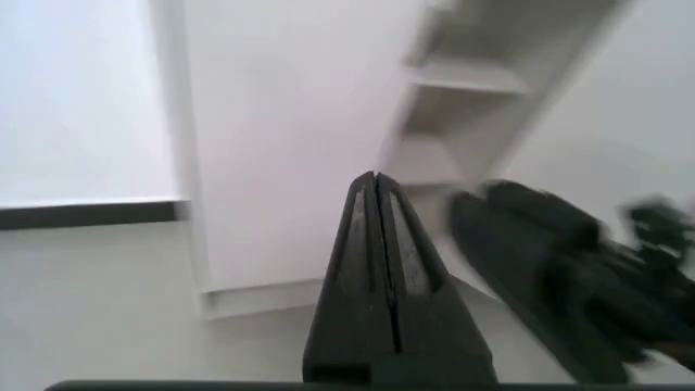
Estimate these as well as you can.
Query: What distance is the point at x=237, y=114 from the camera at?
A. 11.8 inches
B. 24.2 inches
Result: A
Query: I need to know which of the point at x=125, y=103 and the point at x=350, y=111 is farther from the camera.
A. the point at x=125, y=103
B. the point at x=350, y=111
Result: A
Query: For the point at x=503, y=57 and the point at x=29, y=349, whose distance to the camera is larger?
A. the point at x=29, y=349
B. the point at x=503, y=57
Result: A
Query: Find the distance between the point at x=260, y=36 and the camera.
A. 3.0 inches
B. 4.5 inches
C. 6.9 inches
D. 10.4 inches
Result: D
